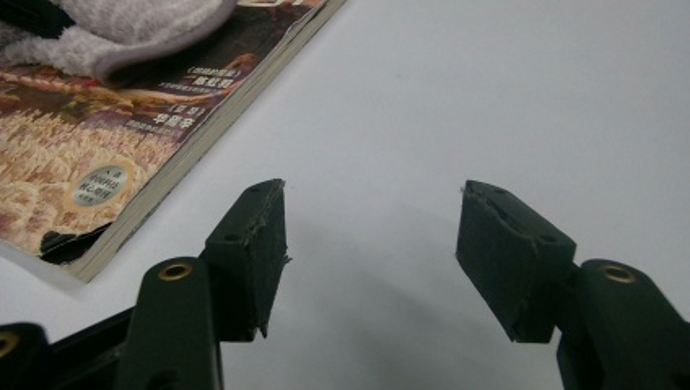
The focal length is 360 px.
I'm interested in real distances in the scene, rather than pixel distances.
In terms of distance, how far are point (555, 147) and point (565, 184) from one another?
0.023 metres

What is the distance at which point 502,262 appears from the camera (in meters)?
0.079

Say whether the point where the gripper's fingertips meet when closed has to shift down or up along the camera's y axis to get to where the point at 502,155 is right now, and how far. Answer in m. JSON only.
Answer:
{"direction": "up", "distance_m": 0.025}

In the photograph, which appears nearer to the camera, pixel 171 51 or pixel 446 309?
pixel 446 309

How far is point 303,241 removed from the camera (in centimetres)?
14.0

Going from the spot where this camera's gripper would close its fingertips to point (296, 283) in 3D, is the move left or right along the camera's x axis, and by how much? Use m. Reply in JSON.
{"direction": "left", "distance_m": 0.026}

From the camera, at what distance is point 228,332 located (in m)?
0.074

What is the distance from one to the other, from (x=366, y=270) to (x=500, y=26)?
8.01 inches

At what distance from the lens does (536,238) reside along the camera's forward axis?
69 mm

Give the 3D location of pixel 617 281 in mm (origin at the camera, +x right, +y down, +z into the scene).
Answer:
(49, 16, 63)

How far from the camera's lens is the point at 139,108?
0.603 feet

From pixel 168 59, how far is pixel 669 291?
0.872ft

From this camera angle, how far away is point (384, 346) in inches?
4.51

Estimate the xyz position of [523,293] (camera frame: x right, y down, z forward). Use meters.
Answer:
(0.036, 0.020, 0.071)

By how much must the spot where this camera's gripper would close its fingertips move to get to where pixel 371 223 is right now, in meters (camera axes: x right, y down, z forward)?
(0.002, 0.005, 0.032)

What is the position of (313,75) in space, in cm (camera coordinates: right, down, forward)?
(-1.9, -7.1, 21.1)

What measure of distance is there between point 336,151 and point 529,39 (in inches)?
6.24

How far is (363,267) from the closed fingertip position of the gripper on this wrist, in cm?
2.9

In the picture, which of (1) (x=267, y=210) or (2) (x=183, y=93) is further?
(2) (x=183, y=93)

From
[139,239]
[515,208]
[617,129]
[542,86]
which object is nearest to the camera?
[515,208]

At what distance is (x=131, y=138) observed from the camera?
16.8 cm

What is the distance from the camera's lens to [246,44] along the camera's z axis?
0.213 metres

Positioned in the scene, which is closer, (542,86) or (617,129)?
(617,129)

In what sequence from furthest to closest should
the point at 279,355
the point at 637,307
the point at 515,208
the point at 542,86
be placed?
the point at 542,86
the point at 279,355
the point at 515,208
the point at 637,307

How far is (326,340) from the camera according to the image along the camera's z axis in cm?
11.6

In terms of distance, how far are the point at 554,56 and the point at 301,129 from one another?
16.3cm

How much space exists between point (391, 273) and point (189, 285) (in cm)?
8.2
